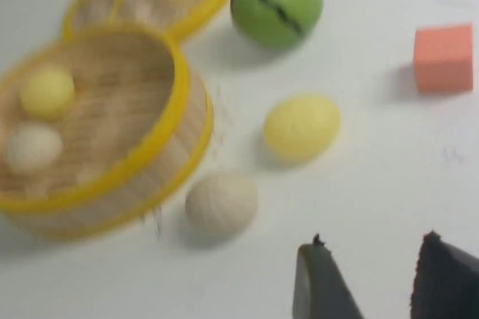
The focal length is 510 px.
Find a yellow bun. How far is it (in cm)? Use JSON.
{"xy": [47, 90], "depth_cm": 48.0}
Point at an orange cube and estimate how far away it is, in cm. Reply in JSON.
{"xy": [444, 44], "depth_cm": 33.1}
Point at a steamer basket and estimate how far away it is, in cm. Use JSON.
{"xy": [136, 127], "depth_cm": 43.3}
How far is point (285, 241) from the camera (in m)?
0.344
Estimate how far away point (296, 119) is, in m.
0.352
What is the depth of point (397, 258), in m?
0.305
